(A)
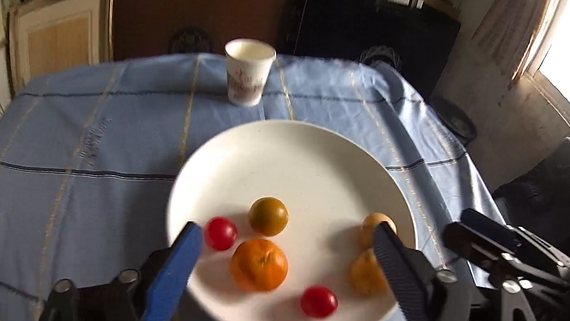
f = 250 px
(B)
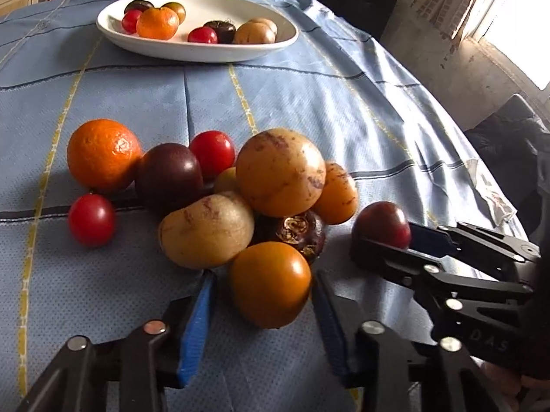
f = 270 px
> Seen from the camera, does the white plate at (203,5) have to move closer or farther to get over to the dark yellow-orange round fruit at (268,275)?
closer
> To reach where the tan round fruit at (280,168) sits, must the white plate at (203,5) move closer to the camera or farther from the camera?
closer
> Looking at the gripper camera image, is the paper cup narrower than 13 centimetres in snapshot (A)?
Yes
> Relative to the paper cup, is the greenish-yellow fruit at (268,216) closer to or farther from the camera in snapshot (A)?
closer
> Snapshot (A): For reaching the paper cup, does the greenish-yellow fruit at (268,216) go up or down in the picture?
up
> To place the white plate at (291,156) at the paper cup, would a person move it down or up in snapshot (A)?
up
